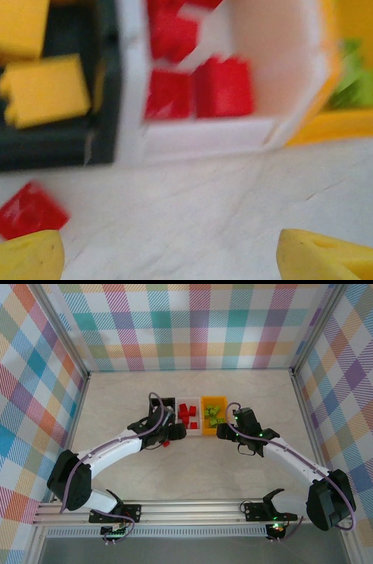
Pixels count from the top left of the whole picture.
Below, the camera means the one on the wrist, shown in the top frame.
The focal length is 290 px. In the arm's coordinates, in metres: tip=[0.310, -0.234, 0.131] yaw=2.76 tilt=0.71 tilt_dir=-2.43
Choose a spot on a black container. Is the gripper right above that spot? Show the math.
Black container: pixel (26, 153)
Where the gripper would land: (109, 212)
Offset right in the image: about -0.050 m
Offset up in the image: about 0.036 m
Image right, in the arm's axes = (cos(yaw), sin(yaw)) = (cos(2.76), sin(2.76)) = (-0.928, 0.372)
Image up, in the arm's axes = (-sin(yaw), cos(yaw)) = (-0.372, -0.928)
Move = offset right * image right + offset up * image up = -0.050 * (-0.928, 0.372) + 0.036 * (-0.372, -0.928) = (0.033, -0.052) m
Target = tip + move = (0.310, -0.234) + (0.033, -0.052) = (0.343, -0.286) m
Length of the move = sqrt(0.033^2 + (-0.052)^2) = 0.062 m
Lined up (within 0.02 m)? 0.062 >= 0.02, so no
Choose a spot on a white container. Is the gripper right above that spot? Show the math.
White container: pixel (201, 138)
Where the gripper would land: (109, 212)
Offset right in the image: about 0.049 m
Offset up in the image: about 0.047 m
Image right, in the arm's axes = (cos(yaw), sin(yaw)) = (cos(2.76), sin(2.76)) = (-0.928, 0.372)
Image up, in the arm's axes = (-sin(yaw), cos(yaw)) = (-0.372, -0.928)
Move = offset right * image right + offset up * image up = 0.049 * (-0.928, 0.372) + 0.047 * (-0.372, -0.928) = (-0.063, -0.025) m
Target = tip + move = (0.310, -0.234) + (-0.063, -0.025) = (0.247, -0.259) m
Length of the move = sqrt((-0.063)^2 + (-0.025)^2) = 0.068 m
Lined up (within 0.02 m)? 0.068 >= 0.02, so no
